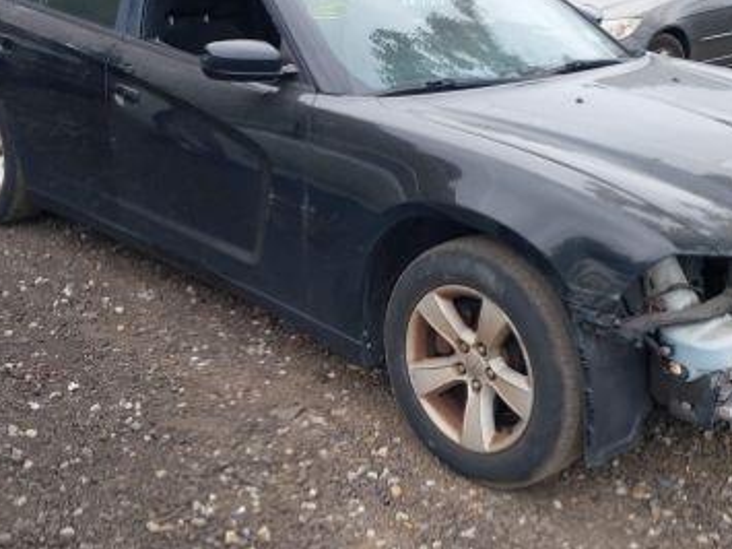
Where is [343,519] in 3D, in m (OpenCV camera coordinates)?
(-0.06, 0.70, 3.19)

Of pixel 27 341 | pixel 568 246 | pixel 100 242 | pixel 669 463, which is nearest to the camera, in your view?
pixel 568 246

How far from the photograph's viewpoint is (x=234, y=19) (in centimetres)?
419

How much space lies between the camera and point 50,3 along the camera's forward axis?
4.75 meters

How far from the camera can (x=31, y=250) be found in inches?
199

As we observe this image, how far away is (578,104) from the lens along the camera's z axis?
3.58 m

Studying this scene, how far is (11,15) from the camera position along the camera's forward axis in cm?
490

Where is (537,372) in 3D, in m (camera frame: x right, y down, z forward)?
(0.47, 0.27, 3.00)

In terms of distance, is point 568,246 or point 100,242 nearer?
point 568,246

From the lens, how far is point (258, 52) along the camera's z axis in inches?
138

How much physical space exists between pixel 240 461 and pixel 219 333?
35.5 inches

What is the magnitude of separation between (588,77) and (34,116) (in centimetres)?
243

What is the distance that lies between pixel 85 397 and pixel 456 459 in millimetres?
1346

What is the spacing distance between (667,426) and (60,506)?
1.92 metres

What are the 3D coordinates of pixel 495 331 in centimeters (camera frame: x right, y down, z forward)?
(37, 16, 311)

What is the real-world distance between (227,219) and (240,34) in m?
0.79

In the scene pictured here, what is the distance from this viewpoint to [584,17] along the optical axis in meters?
4.52

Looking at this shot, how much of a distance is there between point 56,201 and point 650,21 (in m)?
4.78

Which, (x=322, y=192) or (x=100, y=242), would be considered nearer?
(x=322, y=192)

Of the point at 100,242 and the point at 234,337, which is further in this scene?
the point at 100,242

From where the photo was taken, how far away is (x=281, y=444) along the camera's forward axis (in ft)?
11.6

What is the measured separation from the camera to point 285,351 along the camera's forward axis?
4115mm

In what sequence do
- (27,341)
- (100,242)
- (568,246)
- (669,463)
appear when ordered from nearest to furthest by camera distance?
(568,246), (669,463), (27,341), (100,242)
